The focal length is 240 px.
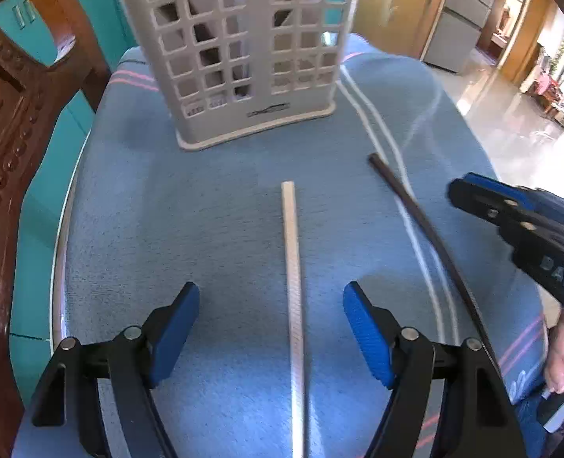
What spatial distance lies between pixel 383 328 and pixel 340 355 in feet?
0.141

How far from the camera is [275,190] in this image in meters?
0.148

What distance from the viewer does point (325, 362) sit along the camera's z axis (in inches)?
4.28

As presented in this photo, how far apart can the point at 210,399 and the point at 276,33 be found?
0.660 ft

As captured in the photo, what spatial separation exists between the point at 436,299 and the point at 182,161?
7.47 inches

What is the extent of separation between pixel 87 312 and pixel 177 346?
0.078 metres

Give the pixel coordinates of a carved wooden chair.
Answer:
[2, 136]

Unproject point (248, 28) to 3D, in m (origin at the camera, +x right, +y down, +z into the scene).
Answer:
(-0.016, -0.109, 0.097)

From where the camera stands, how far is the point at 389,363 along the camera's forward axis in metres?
0.065

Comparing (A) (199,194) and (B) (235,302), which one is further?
(A) (199,194)

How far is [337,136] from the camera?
0.555ft

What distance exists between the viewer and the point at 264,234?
0.444 ft

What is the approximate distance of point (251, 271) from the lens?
0.126 metres

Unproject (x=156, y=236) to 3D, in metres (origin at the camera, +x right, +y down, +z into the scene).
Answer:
(-0.074, 0.005, 0.130)

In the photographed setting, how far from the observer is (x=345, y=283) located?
126mm

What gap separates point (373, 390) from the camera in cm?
10.2

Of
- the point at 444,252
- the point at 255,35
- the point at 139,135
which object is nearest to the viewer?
the point at 255,35

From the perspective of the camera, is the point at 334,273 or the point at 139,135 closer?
the point at 334,273
